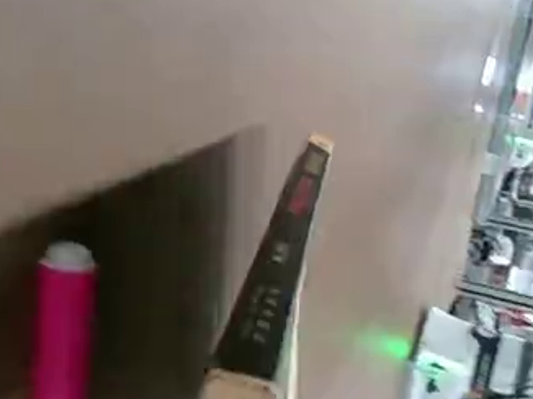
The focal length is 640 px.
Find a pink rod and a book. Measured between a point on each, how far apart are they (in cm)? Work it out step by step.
Pink rod: pixel (62, 383), depth ≈ 20.2 cm
Book: pixel (259, 331), depth ≈ 12.2 cm
Gap in the image plane ≈ 7.1 cm
Depth gap = 20.2 - 12.2 = 8.0 cm
Total distance = √(gap in the image plane² + depth gap²) = √(7.1² + 8.0²) = 10.7 cm
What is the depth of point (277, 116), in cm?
33.6
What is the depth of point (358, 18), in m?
0.425
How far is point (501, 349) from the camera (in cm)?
116.0
